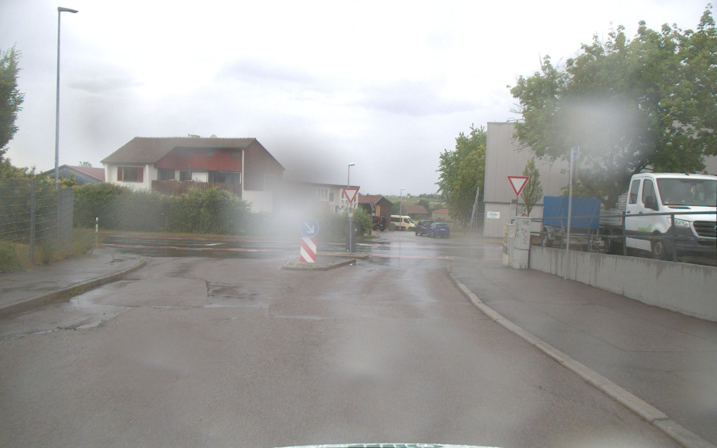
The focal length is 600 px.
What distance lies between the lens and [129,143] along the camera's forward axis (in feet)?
200

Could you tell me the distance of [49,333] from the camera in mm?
8087

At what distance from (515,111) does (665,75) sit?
20.0 ft

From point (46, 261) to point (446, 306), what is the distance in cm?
1119

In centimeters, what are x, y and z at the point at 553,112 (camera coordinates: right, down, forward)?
(684, -373, 2184)

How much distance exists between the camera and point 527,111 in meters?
22.5

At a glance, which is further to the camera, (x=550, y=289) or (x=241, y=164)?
(x=241, y=164)

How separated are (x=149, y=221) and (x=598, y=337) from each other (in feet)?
148

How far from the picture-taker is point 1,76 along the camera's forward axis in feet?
55.9

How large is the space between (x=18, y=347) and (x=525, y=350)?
6.15m

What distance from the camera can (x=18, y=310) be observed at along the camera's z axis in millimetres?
9543

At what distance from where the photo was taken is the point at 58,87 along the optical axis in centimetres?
2636

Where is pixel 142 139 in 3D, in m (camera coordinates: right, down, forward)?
(-22.60, -7.87, 61.36)

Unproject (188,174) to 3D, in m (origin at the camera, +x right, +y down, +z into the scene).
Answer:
(-16.44, -4.14, 56.45)

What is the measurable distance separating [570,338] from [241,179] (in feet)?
171

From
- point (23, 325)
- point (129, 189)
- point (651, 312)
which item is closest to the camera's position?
point (23, 325)

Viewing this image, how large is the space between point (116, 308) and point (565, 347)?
7.13m

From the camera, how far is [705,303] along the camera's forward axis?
9.36 meters

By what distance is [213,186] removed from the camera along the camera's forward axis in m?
55.9

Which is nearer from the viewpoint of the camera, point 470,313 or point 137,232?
point 470,313

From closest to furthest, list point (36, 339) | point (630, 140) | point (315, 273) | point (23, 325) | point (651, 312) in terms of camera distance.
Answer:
point (36, 339) → point (23, 325) → point (651, 312) → point (315, 273) → point (630, 140)

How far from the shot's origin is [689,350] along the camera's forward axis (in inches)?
279
